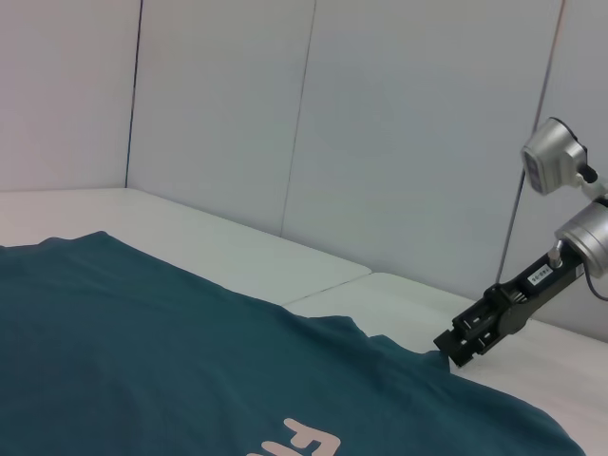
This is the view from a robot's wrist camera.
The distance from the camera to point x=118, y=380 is 46.7 cm.
